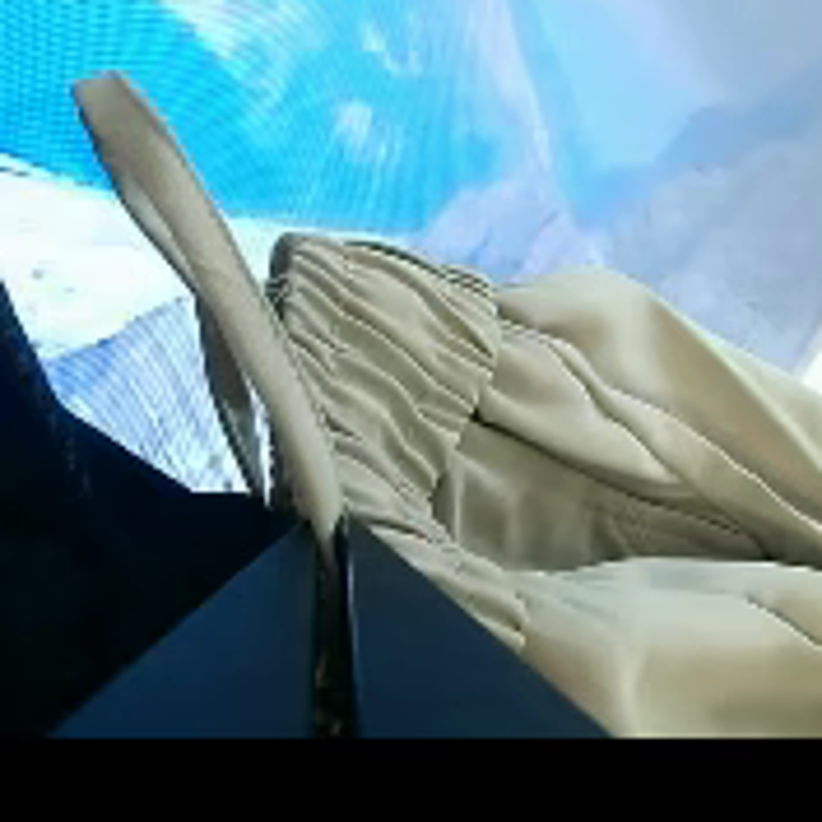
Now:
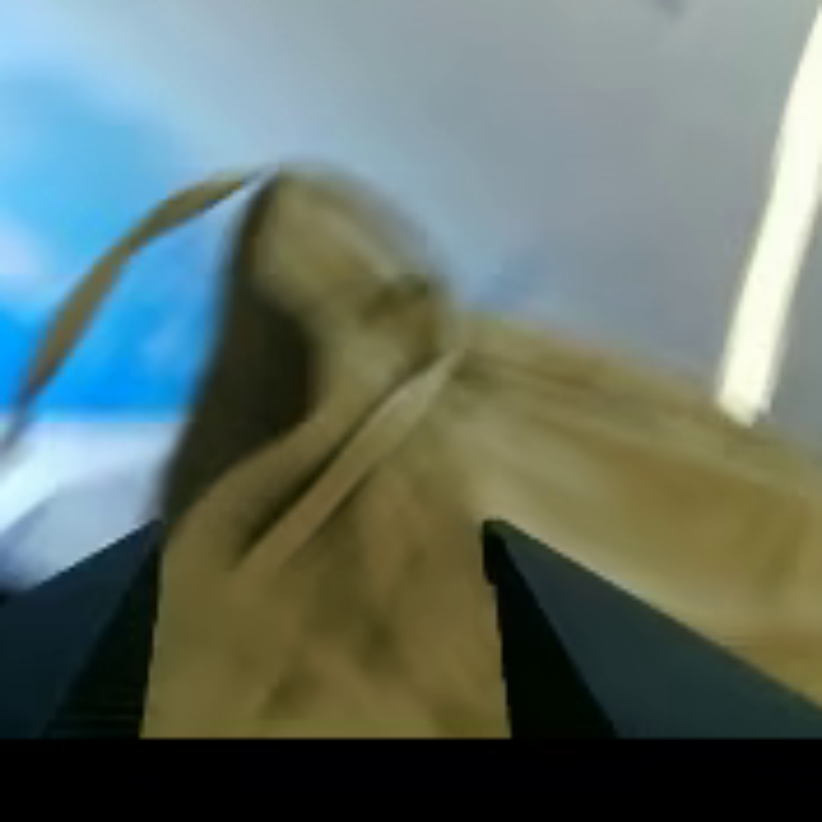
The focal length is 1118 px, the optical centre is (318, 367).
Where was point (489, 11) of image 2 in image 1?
out of view
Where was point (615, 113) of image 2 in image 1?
out of view
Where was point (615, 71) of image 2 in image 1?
out of view
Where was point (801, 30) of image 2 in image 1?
out of view
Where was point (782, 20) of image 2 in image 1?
out of view
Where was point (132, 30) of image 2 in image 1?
out of view
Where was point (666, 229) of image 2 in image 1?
out of view
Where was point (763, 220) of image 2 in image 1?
out of view
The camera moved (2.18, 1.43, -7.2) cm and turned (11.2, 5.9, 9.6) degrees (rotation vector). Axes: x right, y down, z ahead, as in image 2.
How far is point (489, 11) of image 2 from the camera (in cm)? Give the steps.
In image 1: out of view, so can't triangulate
Depth by eye ≈ 45.4 cm
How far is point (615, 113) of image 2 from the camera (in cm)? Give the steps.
In image 1: out of view, so can't triangulate
Depth by eye ≈ 48.8 cm
